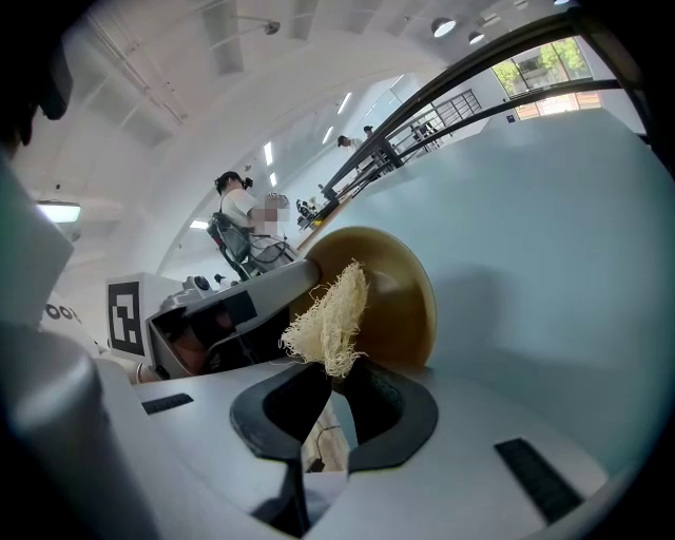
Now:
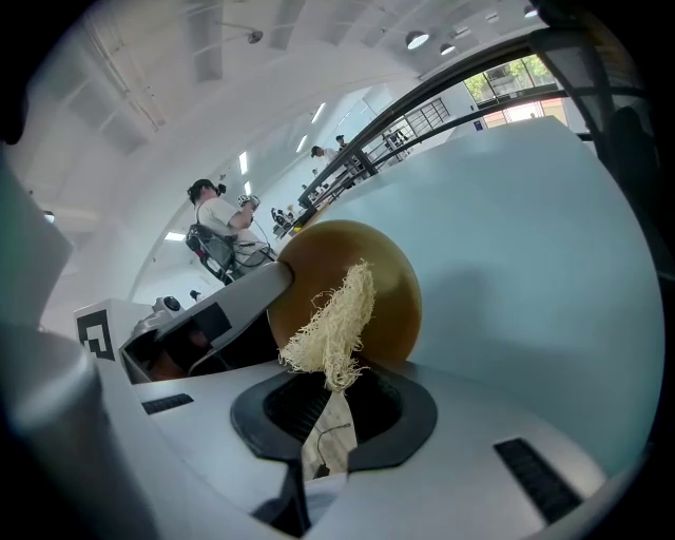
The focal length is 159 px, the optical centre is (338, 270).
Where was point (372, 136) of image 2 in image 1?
[397, 127]
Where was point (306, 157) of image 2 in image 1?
[333, 148]
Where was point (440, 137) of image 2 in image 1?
[470, 129]
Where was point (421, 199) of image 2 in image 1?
[446, 199]
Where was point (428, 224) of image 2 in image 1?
[452, 233]
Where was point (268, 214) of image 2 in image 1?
[293, 205]
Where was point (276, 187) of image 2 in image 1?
[302, 178]
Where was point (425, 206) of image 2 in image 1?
[451, 208]
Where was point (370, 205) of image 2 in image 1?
[390, 202]
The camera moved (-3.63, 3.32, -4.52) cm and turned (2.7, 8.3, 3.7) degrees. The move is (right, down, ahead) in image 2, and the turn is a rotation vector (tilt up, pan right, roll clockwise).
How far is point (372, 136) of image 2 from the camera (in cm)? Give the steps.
In image 1: (397, 127)
Lens distortion: too large to triangulate
Estimated depth ≈ 81.4 cm
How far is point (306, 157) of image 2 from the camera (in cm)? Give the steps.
In image 1: (333, 148)
Lens distortion: too large to triangulate
Estimated depth ≈ 521.1 cm
